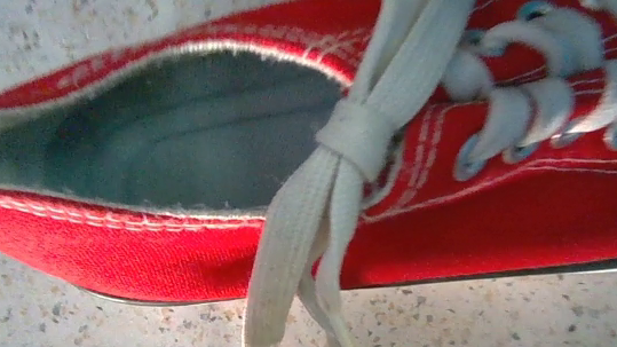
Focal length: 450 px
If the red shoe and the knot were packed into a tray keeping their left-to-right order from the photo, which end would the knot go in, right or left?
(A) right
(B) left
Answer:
B
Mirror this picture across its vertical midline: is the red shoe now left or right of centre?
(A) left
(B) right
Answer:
A
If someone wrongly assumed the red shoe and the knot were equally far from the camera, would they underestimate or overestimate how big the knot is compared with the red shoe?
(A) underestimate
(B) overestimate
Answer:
B
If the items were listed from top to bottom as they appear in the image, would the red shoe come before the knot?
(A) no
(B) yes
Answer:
A
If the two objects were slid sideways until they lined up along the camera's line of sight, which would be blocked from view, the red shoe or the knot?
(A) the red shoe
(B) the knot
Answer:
A
